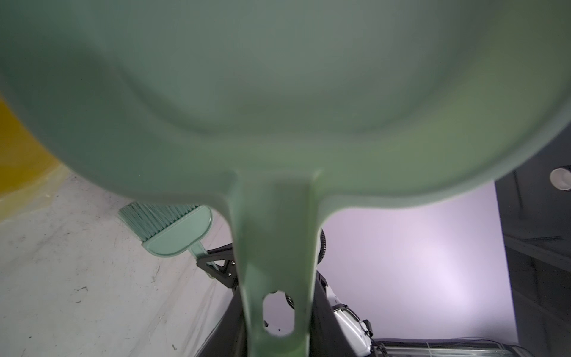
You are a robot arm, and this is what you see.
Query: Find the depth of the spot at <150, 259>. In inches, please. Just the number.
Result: 17.0
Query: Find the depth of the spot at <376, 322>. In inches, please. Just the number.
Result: 29.3
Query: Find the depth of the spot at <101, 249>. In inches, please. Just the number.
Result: 13.6
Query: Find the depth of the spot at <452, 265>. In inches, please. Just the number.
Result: 26.8
